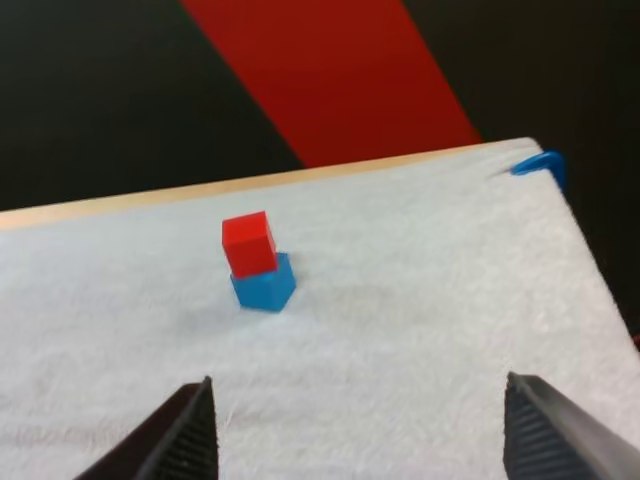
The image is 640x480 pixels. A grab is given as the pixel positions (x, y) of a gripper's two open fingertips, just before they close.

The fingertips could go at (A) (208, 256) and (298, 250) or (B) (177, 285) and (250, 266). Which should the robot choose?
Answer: A

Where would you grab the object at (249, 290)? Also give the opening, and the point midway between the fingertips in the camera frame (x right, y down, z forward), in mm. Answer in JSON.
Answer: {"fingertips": [[218, 266], [287, 245]], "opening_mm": 62, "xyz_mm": [-65, 6, 531]}

